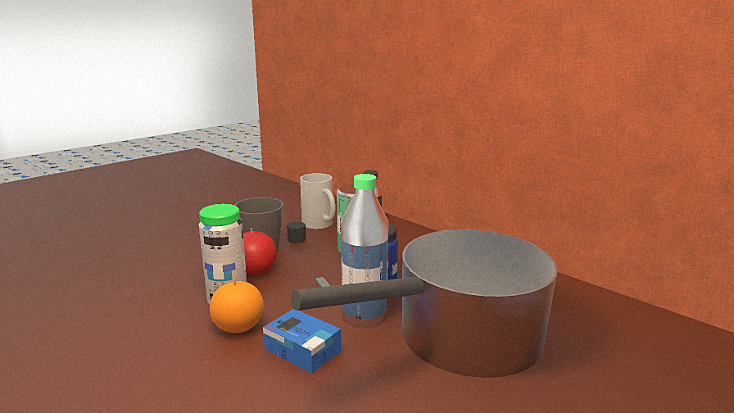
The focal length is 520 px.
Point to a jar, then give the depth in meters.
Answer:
[221,246], 0.741 meters

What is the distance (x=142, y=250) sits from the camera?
0.97 metres

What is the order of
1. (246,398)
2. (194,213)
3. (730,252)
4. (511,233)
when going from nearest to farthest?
(246,398) < (730,252) < (194,213) < (511,233)

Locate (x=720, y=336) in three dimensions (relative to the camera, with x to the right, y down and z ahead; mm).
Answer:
(492, 181, 727)

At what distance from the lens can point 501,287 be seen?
31.13 inches

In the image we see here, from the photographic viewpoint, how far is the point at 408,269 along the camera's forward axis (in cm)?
66.1

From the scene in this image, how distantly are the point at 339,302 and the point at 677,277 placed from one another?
2.543ft

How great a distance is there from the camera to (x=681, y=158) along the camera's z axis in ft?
3.15

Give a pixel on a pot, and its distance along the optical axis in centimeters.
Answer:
(461, 317), 61.6 centimeters

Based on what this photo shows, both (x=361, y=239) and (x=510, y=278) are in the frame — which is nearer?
(x=361, y=239)

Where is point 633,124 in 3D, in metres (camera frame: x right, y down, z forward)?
(0.512, -0.158, 1.003)

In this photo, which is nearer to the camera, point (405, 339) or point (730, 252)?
point (405, 339)

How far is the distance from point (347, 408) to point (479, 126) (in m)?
0.83

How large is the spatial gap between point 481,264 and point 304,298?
13.75 inches

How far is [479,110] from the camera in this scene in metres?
1.23

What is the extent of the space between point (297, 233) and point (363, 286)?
1.435 feet

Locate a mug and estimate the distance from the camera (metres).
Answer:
[317, 201], 1.058 metres

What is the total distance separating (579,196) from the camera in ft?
3.65

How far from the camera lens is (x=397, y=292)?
612 millimetres

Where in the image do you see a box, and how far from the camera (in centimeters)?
[302, 340], 65.0 centimeters

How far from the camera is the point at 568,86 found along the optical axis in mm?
1072
